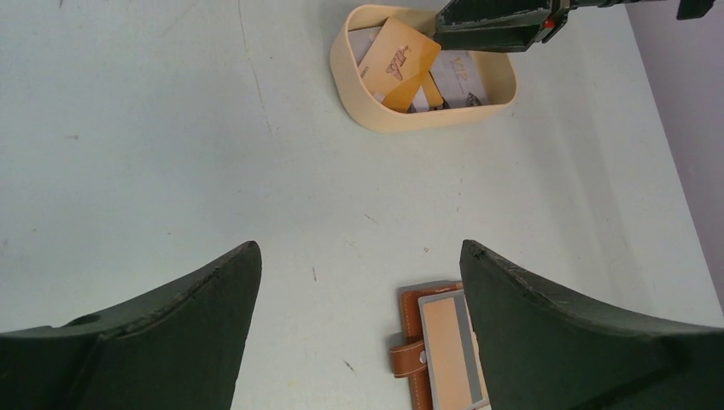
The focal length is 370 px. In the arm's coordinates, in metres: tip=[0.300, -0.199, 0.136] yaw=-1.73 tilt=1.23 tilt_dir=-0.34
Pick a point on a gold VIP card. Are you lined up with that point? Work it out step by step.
Gold VIP card: at (398, 60)
Where the gripper would land if lowered straight down: (277, 280)
Error right in the image ~ 0.082 m
Error up in the image ~ 0.188 m
Image right, in the arm's axes = (cos(yaw), sin(yaw)) = (cos(-1.73), sin(-1.73)) = (-0.159, -0.987)
Image up, in the arm's axes = (-sin(yaw), cos(yaw)) = (0.987, -0.159)
Move = error right * image right + error up * image up = 0.082 * (-0.159, -0.987) + 0.188 * (0.987, -0.159) = (0.173, -0.111) m
Goal = tip + move = (0.300, -0.199) + (0.173, -0.111) = (0.473, -0.310) m
Length of the move = sqrt(0.173**2 + (-0.111)**2) = 0.206 m
Lined up (within 0.02 m)? 0.206 >= 0.02, so no
